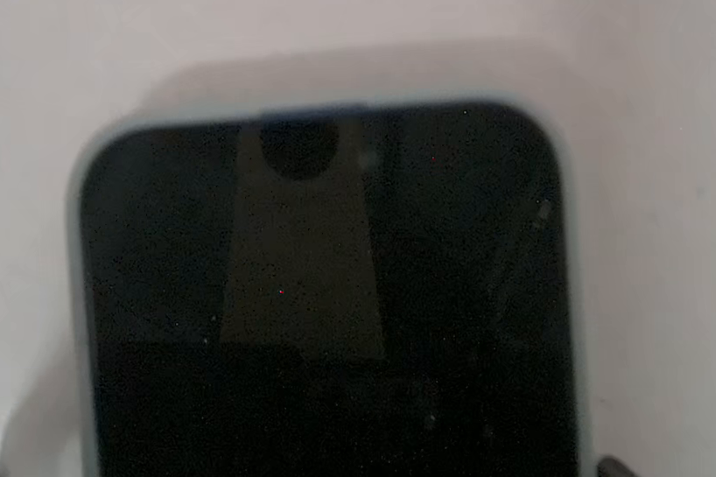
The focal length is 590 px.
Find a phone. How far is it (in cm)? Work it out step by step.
Position in the image: (332, 370)
Edges: (83, 420), (584, 391)
Size in pixels = sqrt((584 - 83)^2 + (420 - 391)^2) = 502 px
True size ≈ 7.3 cm
Distance from the camera = focal length * true size / size in pixels = 590 * 7.3 / 502 = 8.6 cm
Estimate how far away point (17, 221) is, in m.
0.10
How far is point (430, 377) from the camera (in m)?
0.09
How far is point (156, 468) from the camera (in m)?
0.09
